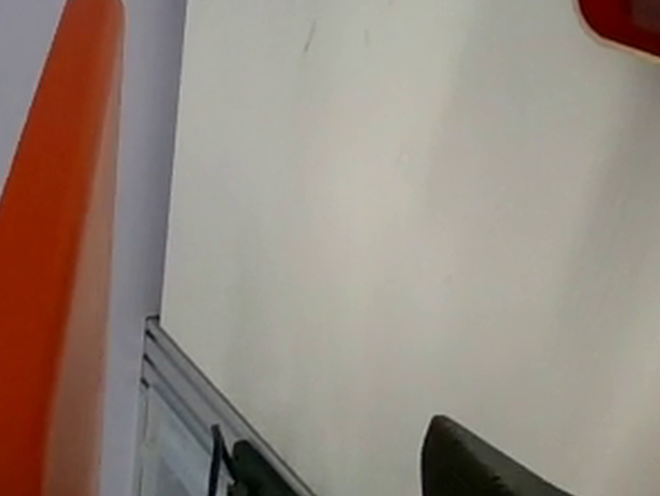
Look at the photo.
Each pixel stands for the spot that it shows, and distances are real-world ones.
Q: Give an estimate of the distance between the spot at (414,93) and the spot at (290,371). Tell me briefly.
A: Just about 25.0 cm.
Q: Could you estimate how far the spot at (313,337) is from the camera? Tell me briefly.
A: Estimated at 65.0 cm.
Q: How much distance separates the camera from the spot at (503,111)? Tell me briefly.
A: Depth: 47.9 cm.
Q: Check which of the spot at (290,371) and the spot at (414,93) is farther from the camera. Tell me briefly.
A: Looks like the spot at (290,371).
Q: Can you tell if the spot at (225,306) is more than 200 cm away from the camera?
A: nope
Q: Determine whether the spot at (420,212) is located at a distance greater than 110 cm from the camera.
A: nope
Q: Looking at this photo, what's the depth of the spot at (358,7)? Tell me briefly.
A: Looks like 57.4 cm.
